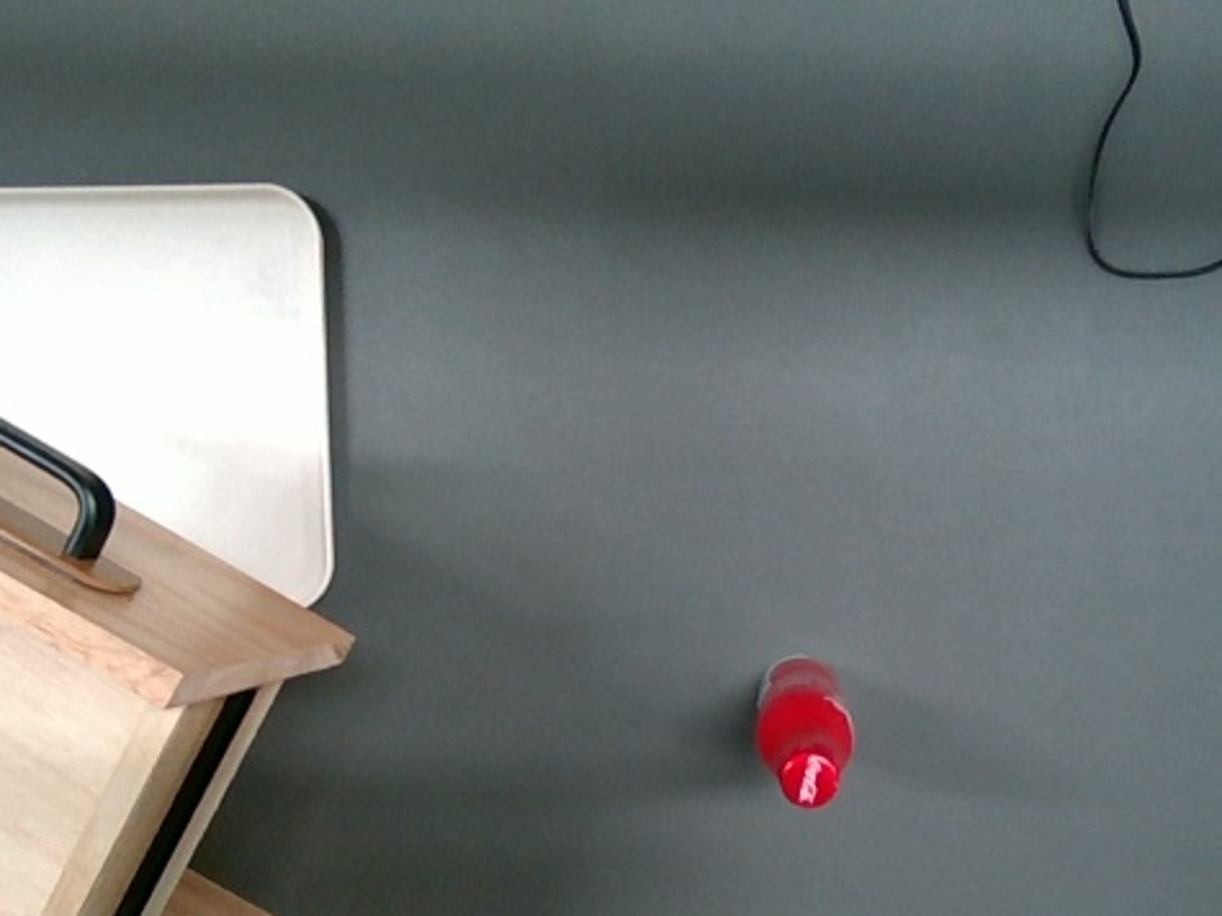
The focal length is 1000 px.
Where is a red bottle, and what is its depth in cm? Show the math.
Pixel: (803, 729)
Endpoints: (757, 733), (852, 733)
Span in the image = 852 - 757 = 95 px
True span ~ 4.9 cm
Depth = focal length * true span / span in the image = 1000 * 4.9 / 95 = 51.6 cm
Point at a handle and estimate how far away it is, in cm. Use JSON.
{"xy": [93, 500], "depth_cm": 37.7}
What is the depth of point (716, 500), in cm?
62.5
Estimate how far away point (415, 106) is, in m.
0.606
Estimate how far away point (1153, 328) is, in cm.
60.0
